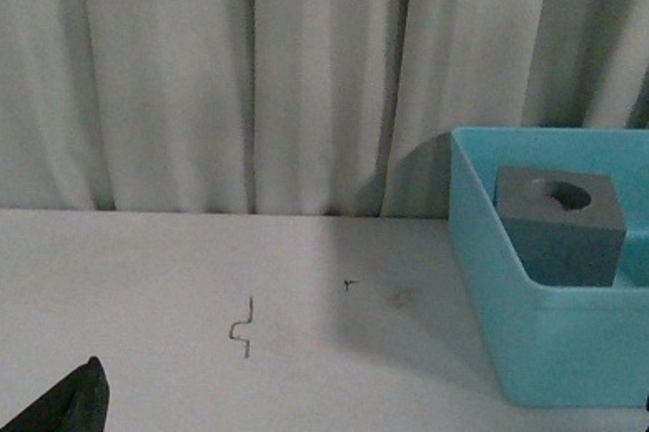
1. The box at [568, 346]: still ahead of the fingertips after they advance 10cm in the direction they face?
yes
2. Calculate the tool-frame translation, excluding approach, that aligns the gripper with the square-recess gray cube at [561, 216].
17.6cm right, 15.9cm down
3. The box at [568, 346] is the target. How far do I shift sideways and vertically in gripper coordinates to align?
15.0cm right, 19.0cm down
